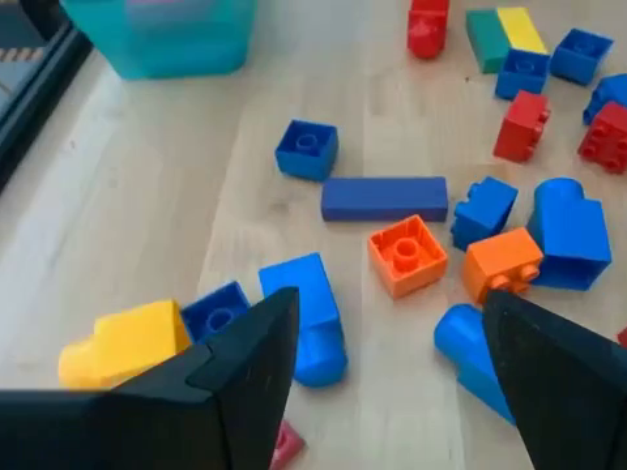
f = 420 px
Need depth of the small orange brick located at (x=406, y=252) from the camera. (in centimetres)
22.4 cm
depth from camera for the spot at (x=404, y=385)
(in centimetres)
20.1 cm
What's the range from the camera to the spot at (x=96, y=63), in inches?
15.5 in
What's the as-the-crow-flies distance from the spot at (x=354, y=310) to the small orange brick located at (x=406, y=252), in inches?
1.6 in
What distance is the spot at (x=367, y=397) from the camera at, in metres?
0.201 m
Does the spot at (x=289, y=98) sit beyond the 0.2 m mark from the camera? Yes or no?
Yes
